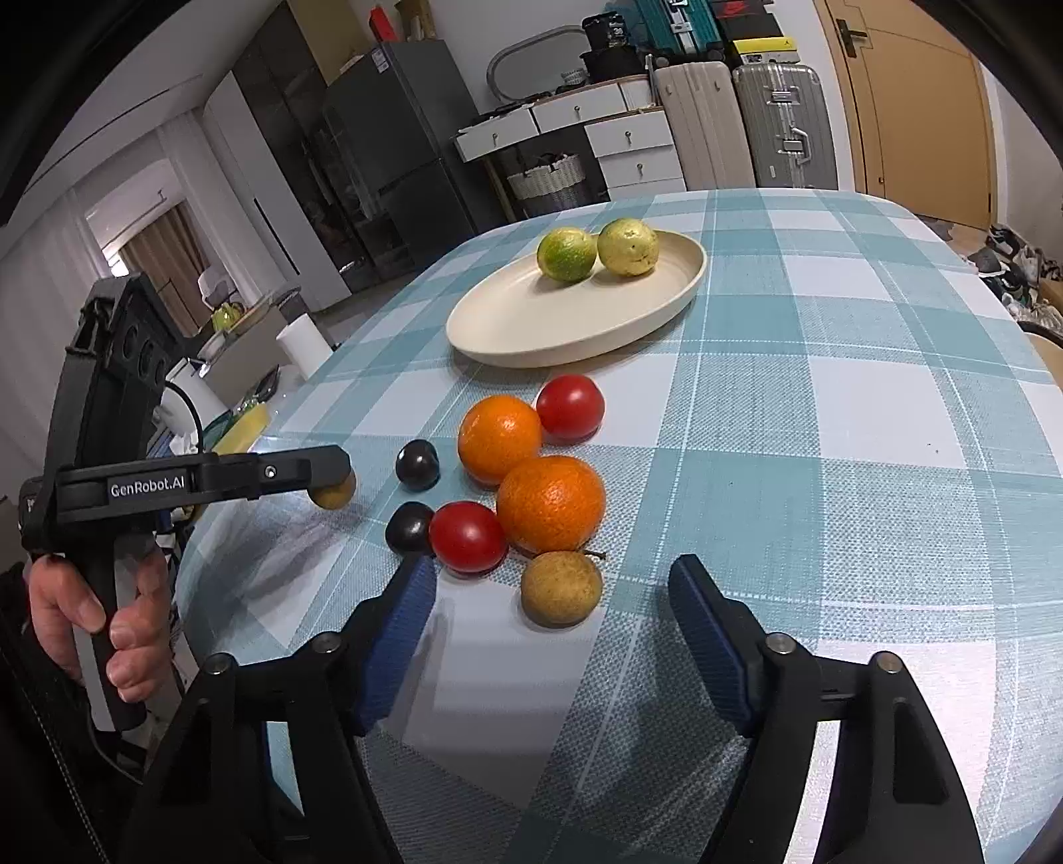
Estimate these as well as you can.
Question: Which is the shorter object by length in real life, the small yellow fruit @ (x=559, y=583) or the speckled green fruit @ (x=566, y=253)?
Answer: The small yellow fruit

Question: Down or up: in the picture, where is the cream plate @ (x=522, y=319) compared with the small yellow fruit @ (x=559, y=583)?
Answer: Up

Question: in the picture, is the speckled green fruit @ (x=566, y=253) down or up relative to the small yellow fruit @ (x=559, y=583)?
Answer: Up

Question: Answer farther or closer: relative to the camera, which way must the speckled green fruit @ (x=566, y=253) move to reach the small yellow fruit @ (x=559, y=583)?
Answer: Closer

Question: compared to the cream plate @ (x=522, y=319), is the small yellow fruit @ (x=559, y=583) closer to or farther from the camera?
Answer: Closer

